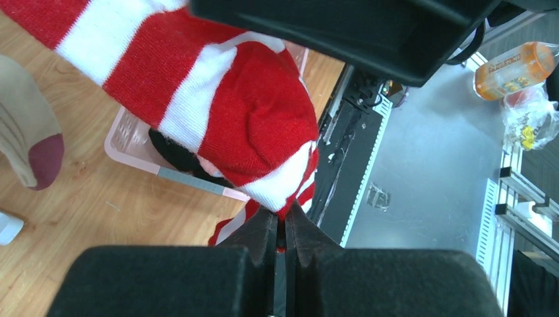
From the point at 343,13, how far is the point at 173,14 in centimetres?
5.2

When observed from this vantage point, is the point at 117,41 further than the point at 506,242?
No

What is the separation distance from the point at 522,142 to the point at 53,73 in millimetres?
1063

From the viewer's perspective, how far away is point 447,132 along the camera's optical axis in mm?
696

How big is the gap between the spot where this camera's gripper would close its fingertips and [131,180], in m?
0.323

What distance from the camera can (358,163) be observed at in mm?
560

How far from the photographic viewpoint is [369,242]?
0.530 m

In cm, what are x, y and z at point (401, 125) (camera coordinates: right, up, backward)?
(25.9, 7.9, -63.1)

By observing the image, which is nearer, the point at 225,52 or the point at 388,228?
the point at 225,52

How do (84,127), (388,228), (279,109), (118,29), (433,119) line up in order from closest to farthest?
(118,29)
(279,109)
(84,127)
(388,228)
(433,119)

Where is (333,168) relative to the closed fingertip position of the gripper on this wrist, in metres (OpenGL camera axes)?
(0.093, 0.005, -0.385)

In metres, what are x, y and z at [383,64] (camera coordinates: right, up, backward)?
(0.033, 0.032, -0.094)

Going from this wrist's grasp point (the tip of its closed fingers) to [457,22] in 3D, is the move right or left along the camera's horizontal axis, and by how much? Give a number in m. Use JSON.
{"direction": "right", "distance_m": 0.051}

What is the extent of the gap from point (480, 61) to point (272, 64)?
3.071ft

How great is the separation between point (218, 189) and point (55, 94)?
10.15 inches

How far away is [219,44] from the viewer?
94mm

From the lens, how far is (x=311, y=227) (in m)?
0.095

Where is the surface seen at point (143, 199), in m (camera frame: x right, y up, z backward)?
(-0.197, -0.052, -0.394)

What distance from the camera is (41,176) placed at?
349 mm

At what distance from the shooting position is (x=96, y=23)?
2.98 inches

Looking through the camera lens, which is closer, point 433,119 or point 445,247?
point 445,247

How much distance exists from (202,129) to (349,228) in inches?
18.44

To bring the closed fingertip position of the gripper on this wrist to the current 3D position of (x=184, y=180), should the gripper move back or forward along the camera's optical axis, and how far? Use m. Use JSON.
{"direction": "forward", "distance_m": 0.192}

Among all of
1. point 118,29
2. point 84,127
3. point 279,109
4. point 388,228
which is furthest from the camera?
point 388,228

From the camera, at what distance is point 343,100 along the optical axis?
0.582 metres

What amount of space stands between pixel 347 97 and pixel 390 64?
0.506 m

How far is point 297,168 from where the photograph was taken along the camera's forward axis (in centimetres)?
11.2
